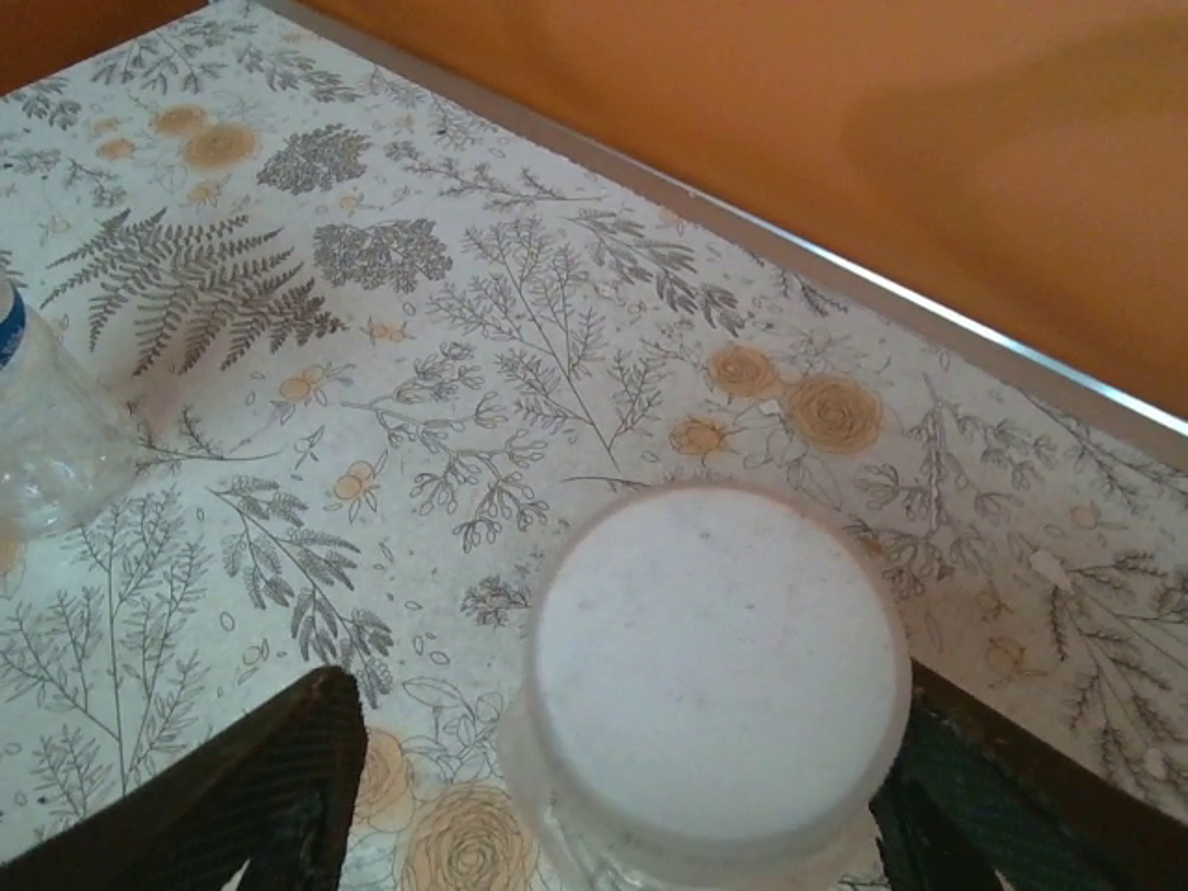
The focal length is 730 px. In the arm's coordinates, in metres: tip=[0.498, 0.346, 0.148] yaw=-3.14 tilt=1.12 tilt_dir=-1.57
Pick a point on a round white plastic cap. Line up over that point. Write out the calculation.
Round white plastic cap: pixel (715, 659)
Going straight down, the gripper lands at: (611, 694)
Error right in the picture ≈ 0.010 m
Error up in the picture ≈ -0.006 m (measured in the arm's xy plane; from this camera angle, the point appears above the landing spot)
Picture right, in the arm's axes = (cos(yaw), sin(yaw)) = (cos(-3.14), sin(-3.14)) = (-1.000, -0.002)
Picture up, in the arm's axes = (-sin(yaw), cos(yaw)) = (0.002, -1.000)
Move = error right × picture right + error up × picture up = 0.010 × (-1.000, -0.002) + (-0.006) × (0.002, -1.000) = (-0.010, 0.006) m
Target = tip + move = (0.498, 0.346) + (-0.010, 0.006) = (0.488, 0.352) m
Distance to move = √((-0.010)² + 0.006²) = 0.012 m
Already lined up (within 0.02 m)? 0.012 < 0.02, so yes
